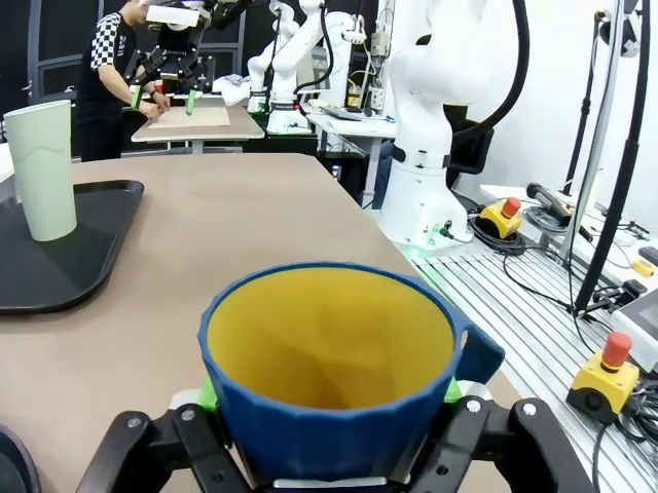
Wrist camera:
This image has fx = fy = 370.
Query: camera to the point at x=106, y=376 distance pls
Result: 21 cm
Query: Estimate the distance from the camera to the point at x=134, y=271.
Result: 33 cm
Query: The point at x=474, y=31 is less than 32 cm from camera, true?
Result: nope
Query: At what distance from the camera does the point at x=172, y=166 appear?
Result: 65 cm
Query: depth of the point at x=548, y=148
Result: 228 cm
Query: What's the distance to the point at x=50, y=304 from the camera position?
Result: 25 cm
